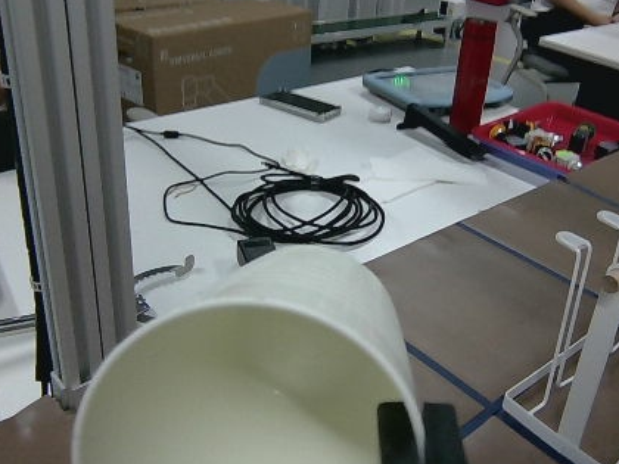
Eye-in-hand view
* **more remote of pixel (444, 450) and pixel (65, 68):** Pixel (65, 68).
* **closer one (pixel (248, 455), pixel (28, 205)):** Pixel (248, 455).
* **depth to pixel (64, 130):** 46.5 centimeters.
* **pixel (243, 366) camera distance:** 21.0 centimeters.
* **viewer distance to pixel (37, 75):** 43.9 centimeters.
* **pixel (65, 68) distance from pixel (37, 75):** 1.8 centimeters.
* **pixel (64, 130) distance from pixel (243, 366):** 31.1 centimeters.
